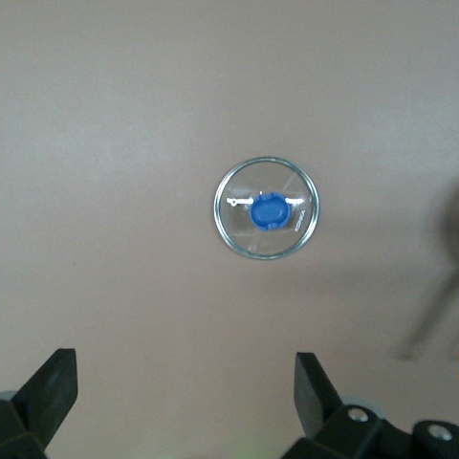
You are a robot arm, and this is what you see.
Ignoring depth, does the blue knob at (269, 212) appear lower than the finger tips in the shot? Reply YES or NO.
NO
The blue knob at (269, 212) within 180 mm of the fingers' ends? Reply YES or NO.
NO
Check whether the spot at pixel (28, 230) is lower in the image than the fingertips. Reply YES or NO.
NO
